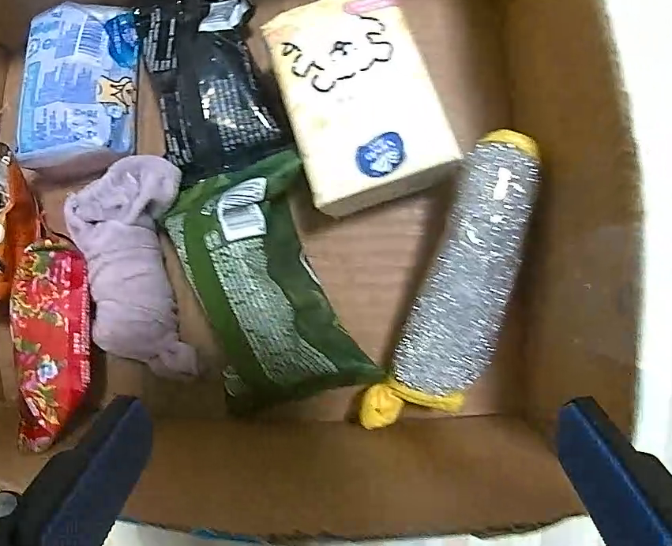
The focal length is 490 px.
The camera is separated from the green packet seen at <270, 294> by 246 millimetres.
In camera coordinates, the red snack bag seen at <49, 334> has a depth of 236 millimetres.
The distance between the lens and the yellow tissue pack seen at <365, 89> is 223 millimetres.
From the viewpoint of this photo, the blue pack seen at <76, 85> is 246 millimetres away.
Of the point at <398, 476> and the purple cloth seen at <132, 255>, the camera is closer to the point at <398, 476>.
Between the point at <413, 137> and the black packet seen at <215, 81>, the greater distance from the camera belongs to the black packet seen at <215, 81>.
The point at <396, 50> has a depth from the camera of 223 millimetres.
